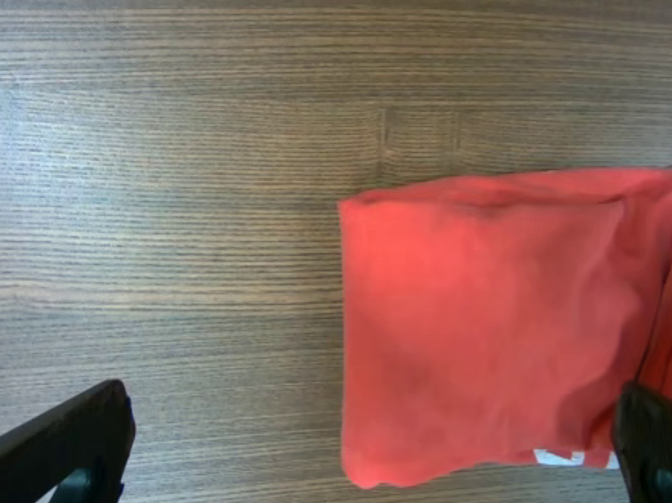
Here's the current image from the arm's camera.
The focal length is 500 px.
[request] How far must I push the gripper forward so the fingertips line up with the red fabric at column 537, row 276? Roughly is fine. Tell me briefly.
[reply] Something like 14 cm.
[request] Does the red fabric lie on the left-hand or right-hand side of the gripper? Answer in a sentence.
[reply] That's right.
